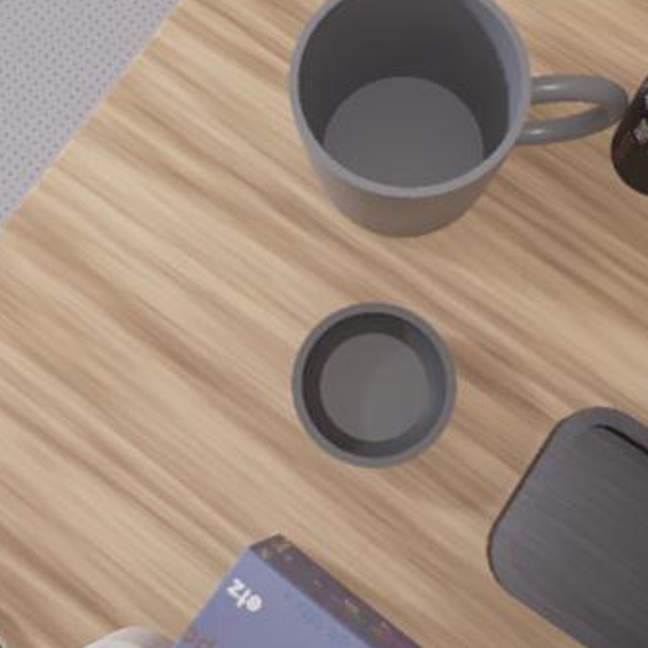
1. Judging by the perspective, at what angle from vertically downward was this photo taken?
approx. 9 deg
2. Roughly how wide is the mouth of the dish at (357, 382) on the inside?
approx. 5.5 cm
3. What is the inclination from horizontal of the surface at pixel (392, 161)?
approx. 0 deg
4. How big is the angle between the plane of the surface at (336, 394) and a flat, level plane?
approx. 0 deg
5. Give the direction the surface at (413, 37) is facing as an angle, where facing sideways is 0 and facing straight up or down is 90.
approx. 4 deg
